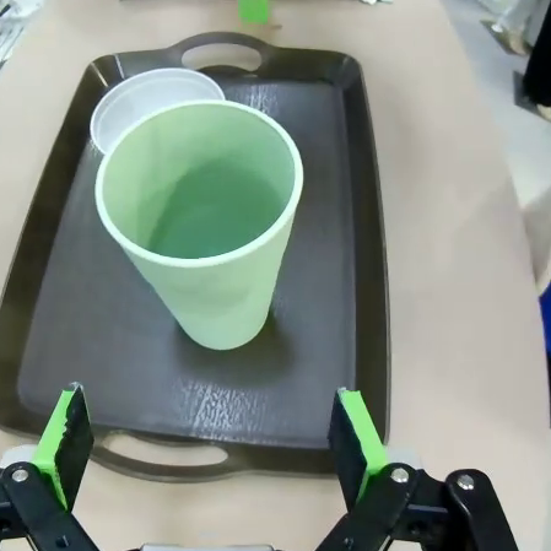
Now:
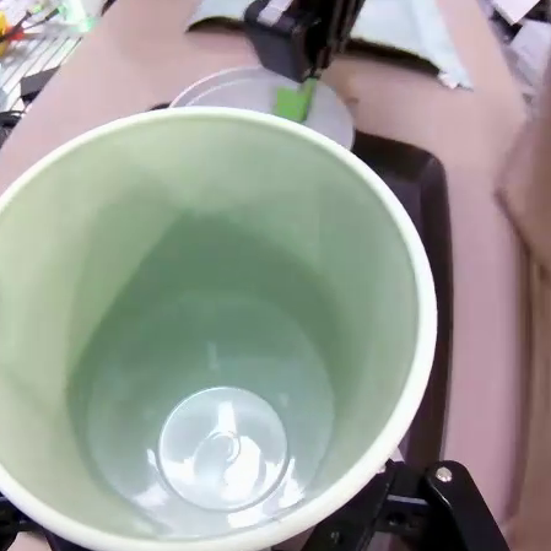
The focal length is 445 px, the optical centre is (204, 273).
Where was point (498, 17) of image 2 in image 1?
out of view
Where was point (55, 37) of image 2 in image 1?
[10, 30]
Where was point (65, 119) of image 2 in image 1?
[22, 89]
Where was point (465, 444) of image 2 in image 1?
[417, 303]
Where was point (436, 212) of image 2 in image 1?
[357, 104]
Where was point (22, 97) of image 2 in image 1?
out of view
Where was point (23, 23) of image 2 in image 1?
out of view
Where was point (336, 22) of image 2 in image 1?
out of view
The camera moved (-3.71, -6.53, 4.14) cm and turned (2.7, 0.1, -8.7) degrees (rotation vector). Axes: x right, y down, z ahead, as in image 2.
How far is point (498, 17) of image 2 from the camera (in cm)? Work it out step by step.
In image 1: out of view, so can't triangulate
Depth ≈ 213.5 cm
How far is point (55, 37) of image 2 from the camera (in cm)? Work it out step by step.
In image 1: (10, 30)
Lens distortion: too large to triangulate
Depth ≈ 79.6 cm
